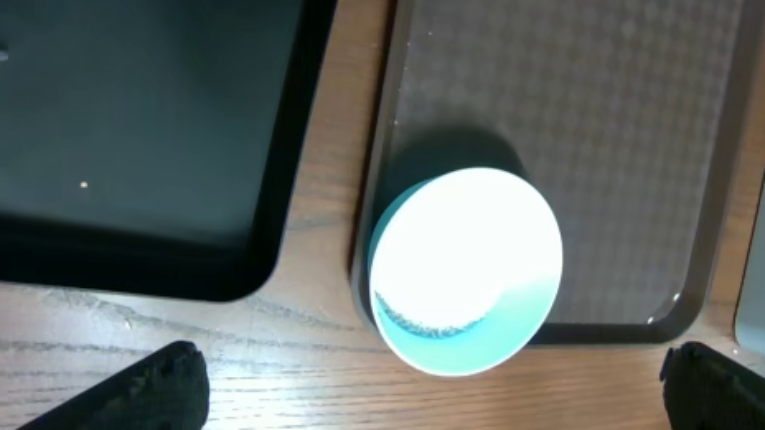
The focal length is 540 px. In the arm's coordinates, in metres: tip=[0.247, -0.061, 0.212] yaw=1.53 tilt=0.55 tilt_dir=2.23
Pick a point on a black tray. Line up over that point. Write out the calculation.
Black tray: at (121, 5)
Spot straight below the gripper: (264, 201)
Gap right in the picture ≈ -0.063 m
Gap up in the picture ≈ 0.098 m
Picture right, in the arm's axes = (cos(yaw), sin(yaw)) = (cos(1.53), sin(1.53)) = (0.041, 0.999)
Picture up, in the arm's axes = (-sin(yaw), cos(yaw)) = (-0.999, 0.041)
Move = gap right * picture right + gap up * picture up = -0.063 * (0.041, 0.999) + 0.098 * (-0.999, 0.041) = (-0.100, -0.059) m
Target = tip + move = (0.247, -0.061) + (-0.100, -0.059) = (0.147, -0.120) m
Length of the move = sqrt((-0.100)^2 + (-0.059)^2) = 0.116 m
Lined up to begin with (within 0.02 m)? 0.116 >= 0.02, so no
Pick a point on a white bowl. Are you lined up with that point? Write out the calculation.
White bowl: at (465, 249)
Spot straight below the gripper: (264, 201)
Gap right in the picture ≈ 0.119 m
Gap up in the picture ≈ -0.035 m
Picture right, in the arm's axes = (cos(yaw), sin(yaw)) = (cos(1.53), sin(1.53)) = (0.041, 0.999)
Picture up, in the arm's axes = (-sin(yaw), cos(yaw)) = (-0.999, 0.041)
Move = gap right * picture right + gap up * picture up = 0.119 * (0.041, 0.999) + (-0.035) * (-0.999, 0.041) = (0.040, 0.117) m
Target = tip + move = (0.247, -0.061) + (0.040, 0.117) = (0.287, 0.056) m
Length of the move = sqrt(0.040^2 + 0.117^2) = 0.124 m
Lined up (within 0.02 m)? 0.124 >= 0.02, so no
